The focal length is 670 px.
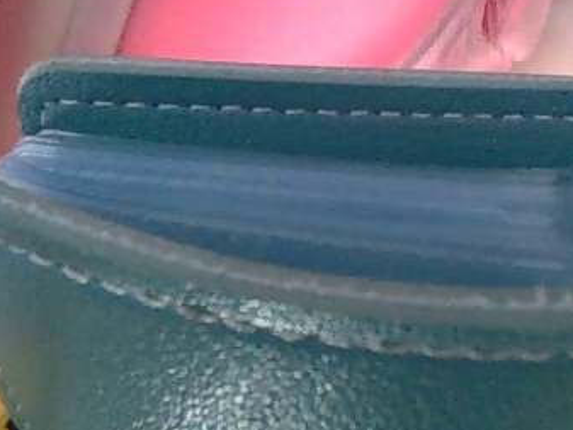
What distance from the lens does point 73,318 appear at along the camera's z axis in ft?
0.199

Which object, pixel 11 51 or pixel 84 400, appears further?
pixel 11 51

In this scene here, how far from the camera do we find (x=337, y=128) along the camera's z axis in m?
0.064

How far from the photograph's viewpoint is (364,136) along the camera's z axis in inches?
2.51

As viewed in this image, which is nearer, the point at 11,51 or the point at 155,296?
the point at 155,296

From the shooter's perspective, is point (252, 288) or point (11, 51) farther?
point (11, 51)

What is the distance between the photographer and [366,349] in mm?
50

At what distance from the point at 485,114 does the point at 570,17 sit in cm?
20.7

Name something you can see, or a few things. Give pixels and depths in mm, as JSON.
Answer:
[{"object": "teal leather wallet", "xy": [356, 315], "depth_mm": 49}]

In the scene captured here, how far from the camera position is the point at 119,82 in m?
0.066

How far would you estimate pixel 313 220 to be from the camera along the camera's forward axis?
6.0 centimetres

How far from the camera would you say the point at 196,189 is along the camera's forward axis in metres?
0.063

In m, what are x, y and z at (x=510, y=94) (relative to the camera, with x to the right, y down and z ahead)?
(0.021, -0.011, 0.061)

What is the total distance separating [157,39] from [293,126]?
240mm

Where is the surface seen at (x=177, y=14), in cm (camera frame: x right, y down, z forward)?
(-4.6, -8.5, 28.1)

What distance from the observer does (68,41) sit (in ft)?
0.961
